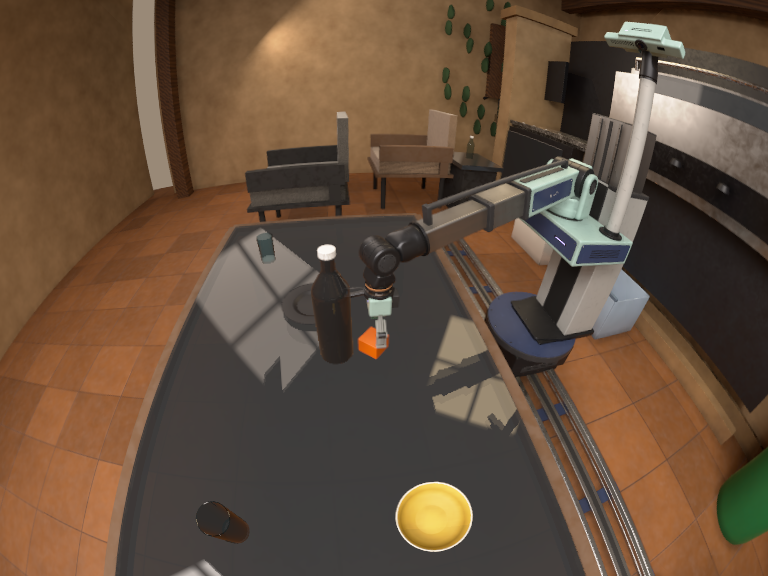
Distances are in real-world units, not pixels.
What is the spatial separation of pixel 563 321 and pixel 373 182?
8.668ft

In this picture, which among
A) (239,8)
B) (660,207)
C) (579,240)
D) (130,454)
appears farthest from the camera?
(239,8)

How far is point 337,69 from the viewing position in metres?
3.028

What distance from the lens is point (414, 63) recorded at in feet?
10.143

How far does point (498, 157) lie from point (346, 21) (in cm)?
249.9

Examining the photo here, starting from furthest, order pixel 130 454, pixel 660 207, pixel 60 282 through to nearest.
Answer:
1. pixel 60 282
2. pixel 660 207
3. pixel 130 454

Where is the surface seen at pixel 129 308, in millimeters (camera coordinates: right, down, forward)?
(-1718, 138, 1579)

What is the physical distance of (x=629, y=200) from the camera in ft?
2.378

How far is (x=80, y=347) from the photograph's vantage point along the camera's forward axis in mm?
1247

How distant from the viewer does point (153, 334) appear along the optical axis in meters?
1.419

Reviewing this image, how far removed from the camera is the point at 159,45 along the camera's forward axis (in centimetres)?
209.8

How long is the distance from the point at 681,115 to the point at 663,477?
1.773 metres

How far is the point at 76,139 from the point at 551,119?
5428 millimetres

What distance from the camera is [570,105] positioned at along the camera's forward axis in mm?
2706

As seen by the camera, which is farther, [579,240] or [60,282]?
[60,282]

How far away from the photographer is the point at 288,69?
115.08 inches

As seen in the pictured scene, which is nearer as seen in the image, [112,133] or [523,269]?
[523,269]

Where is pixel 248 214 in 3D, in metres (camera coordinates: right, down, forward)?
(-1.324, -0.718, 2.754)

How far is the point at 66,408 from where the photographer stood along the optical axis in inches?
35.70

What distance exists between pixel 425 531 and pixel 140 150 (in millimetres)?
5007

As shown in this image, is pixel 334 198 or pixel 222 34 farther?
pixel 222 34

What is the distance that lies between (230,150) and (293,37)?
165.2 cm

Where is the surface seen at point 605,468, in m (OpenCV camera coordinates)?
(0.874, 0.712, 0.844)
